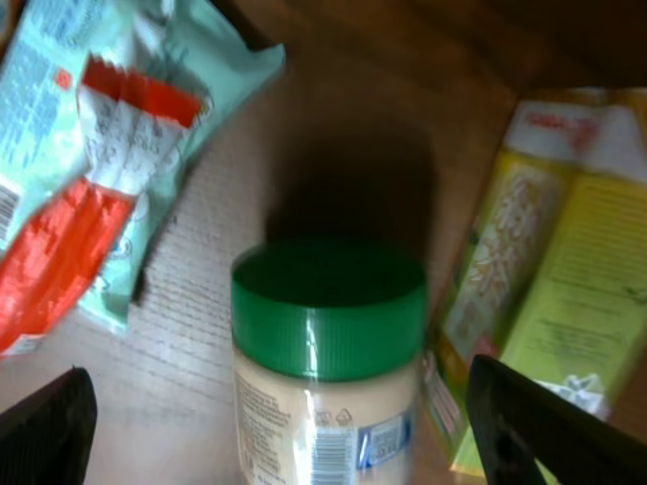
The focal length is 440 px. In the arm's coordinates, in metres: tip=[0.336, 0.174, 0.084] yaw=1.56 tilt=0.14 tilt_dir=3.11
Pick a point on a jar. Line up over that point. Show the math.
Jar: at (329, 353)
Where the gripper would land: (270, 329)
Offset right in the picture ≈ 0.017 m
Offset up in the picture ≈ -0.006 m
Picture right, in the arm's axes = (cos(yaw), sin(yaw)) = (cos(1.56), sin(1.56)) = (0.011, 1.000)
Picture up, in the arm's axes = (-sin(yaw), cos(yaw)) = (-1.000, 0.011)
Move = offset right · picture right + offset up · picture up = 0.017 · (0.011, 1.000) + (-0.006) · (-1.000, 0.011) = (0.006, 0.017) m
New position = tip + move = (0.336, 0.174) + (0.006, 0.017) = (0.342, 0.191) m
Distance to move = √(0.006² + 0.017²) = 0.018 m
Lined up before the move (within 0.02 m)? 0.018 < 0.02, so yes
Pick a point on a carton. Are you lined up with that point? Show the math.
Carton: at (572, 271)
Where the gripper would land: (270, 329)
Offset right in the picture ≈ 0.089 m
Offset up in the picture ≈ 0.016 m
Picture right, in the arm's axes = (cos(yaw), sin(yaw)) = (cos(1.56), sin(1.56)) = (0.011, 1.000)
Picture up, in the arm's axes = (-sin(yaw), cos(yaw)) = (-1.000, 0.011)
Move = offset right · picture right + offset up · picture up = 0.089 · (0.011, 1.000) + 0.016 · (-1.000, 0.011) = (-0.015, 0.089) m
New position = tip + move = (0.336, 0.174) + (-0.015, 0.089) = (0.321, 0.263) m
Distance to move = √((-0.015)² + 0.089²) = 0.090 m
Lined up (within 0.02 m)? 0.090 ≥ 0.02, so no
